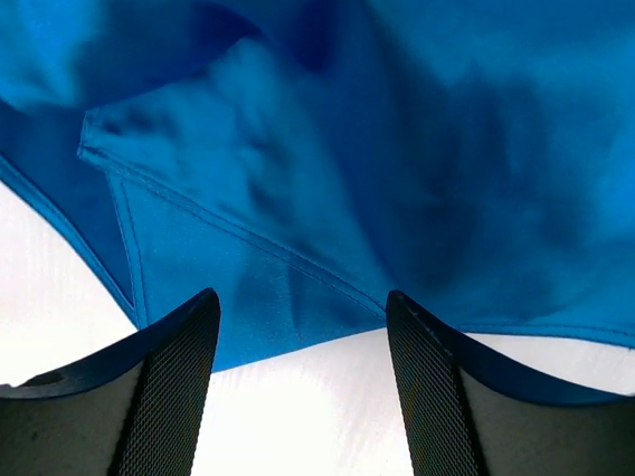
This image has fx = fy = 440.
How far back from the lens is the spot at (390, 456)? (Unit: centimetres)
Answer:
20.8
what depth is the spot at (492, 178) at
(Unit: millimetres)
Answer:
157
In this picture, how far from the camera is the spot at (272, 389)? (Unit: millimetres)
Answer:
208
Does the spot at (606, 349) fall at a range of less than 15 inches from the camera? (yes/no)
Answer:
yes
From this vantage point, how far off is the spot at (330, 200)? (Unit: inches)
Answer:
6.7
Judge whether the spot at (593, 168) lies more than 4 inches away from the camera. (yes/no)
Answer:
yes
